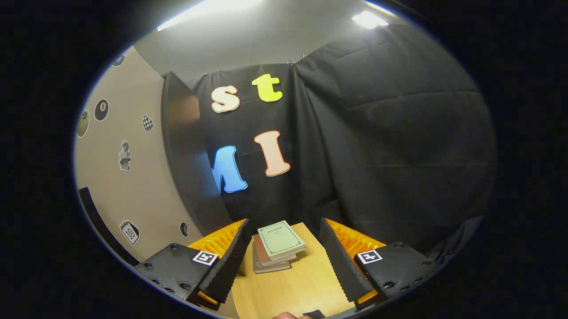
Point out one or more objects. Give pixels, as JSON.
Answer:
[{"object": "wooden table", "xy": [293, 288]}, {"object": "dark handle", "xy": [100, 223]}]

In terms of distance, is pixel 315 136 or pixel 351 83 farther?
pixel 315 136

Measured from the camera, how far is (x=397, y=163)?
1.565 ft

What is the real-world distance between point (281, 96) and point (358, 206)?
0.934m

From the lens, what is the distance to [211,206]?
0.452 m

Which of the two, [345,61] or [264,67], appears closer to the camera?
[345,61]

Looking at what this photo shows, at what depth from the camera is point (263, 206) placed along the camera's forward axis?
849mm

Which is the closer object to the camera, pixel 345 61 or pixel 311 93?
pixel 345 61

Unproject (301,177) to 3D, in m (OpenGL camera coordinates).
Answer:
(0.102, -0.102, -0.894)

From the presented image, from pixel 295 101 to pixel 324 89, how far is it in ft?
0.750

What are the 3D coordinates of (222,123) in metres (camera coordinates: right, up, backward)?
(-0.386, 0.277, -0.787)

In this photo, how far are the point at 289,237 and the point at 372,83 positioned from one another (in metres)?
0.898

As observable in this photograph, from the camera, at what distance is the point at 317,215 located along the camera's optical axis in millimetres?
892

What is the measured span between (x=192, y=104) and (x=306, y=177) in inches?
30.61

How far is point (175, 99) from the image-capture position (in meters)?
0.308

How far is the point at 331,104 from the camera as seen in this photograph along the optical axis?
28.18 inches

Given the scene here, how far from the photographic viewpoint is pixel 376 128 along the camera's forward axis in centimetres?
53.1

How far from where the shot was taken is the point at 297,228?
0.767 m
